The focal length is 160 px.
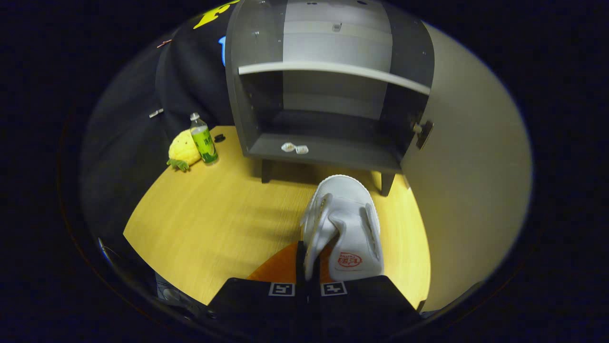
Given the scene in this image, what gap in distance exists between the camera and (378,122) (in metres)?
0.450

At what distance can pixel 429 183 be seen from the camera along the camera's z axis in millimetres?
187

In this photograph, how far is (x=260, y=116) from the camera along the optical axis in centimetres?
34.0

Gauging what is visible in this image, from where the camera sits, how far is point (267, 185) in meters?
0.405

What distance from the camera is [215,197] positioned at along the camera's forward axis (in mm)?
367

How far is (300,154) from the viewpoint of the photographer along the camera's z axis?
1.020 feet

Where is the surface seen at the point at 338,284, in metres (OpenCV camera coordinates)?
(0.017, 0.067, 0.065)

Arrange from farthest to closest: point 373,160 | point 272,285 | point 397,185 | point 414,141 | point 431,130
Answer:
point 397,185
point 373,160
point 414,141
point 431,130
point 272,285

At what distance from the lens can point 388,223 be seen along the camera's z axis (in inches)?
12.84

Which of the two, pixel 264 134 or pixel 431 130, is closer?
pixel 431 130

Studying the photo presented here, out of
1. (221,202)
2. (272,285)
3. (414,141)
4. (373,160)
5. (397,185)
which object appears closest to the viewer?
(272,285)

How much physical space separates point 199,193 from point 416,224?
0.607 metres

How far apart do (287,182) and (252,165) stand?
14.1cm

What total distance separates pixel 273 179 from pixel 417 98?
0.412 metres

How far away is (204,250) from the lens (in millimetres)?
258

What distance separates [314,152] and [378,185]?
22.7 cm

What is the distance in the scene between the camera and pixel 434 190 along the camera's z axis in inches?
6.83

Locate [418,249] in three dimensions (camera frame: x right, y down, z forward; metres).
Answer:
(0.266, 0.198, 0.268)

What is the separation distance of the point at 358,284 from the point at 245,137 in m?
0.322

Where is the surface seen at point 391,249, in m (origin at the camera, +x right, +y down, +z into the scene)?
(0.185, 0.182, 0.277)

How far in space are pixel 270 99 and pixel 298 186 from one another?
0.933 ft

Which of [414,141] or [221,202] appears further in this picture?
[221,202]

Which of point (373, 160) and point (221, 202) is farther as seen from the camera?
point (221, 202)
